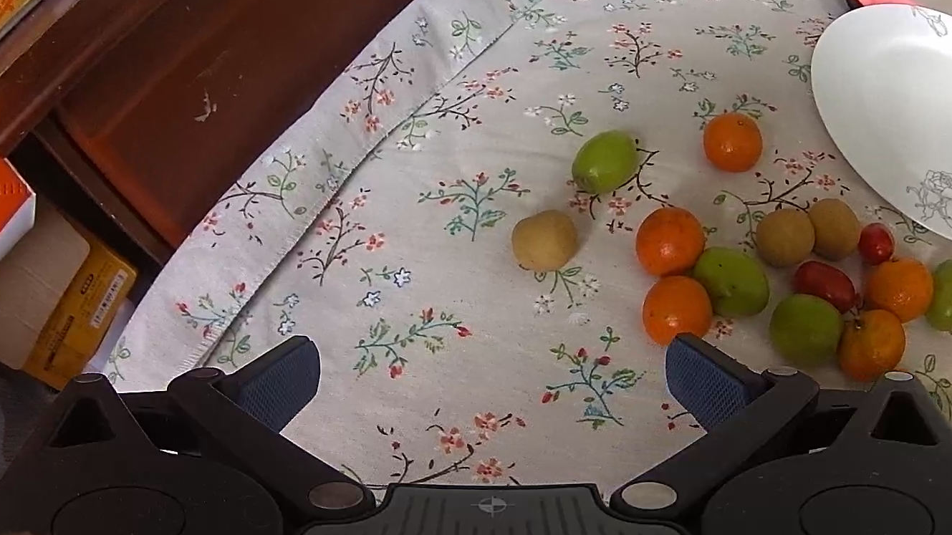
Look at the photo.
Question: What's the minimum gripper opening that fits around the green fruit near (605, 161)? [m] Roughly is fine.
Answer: Approximately 0.04 metres.

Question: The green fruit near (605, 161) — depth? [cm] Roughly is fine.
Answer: Approximately 26 centimetres.

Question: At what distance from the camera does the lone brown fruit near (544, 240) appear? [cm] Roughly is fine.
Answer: Approximately 23 centimetres.

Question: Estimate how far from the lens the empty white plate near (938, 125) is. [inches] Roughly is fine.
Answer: Approximately 10 inches.

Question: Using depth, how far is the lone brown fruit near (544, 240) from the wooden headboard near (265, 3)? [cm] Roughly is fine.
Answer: Approximately 20 centimetres.

